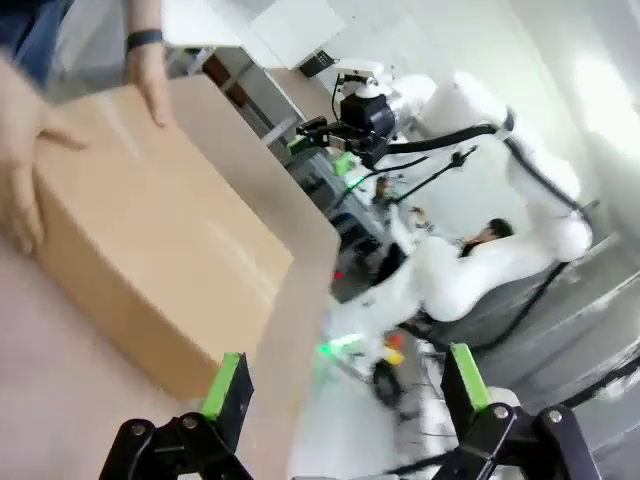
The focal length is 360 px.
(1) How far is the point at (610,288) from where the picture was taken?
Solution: Around 225.4 cm.
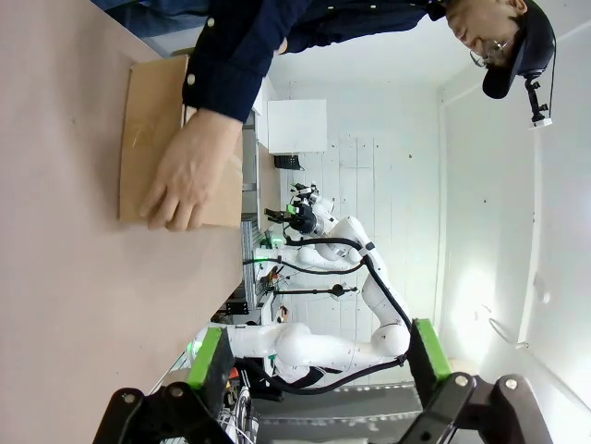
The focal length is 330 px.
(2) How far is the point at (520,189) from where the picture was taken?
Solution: Around 205.0 cm.
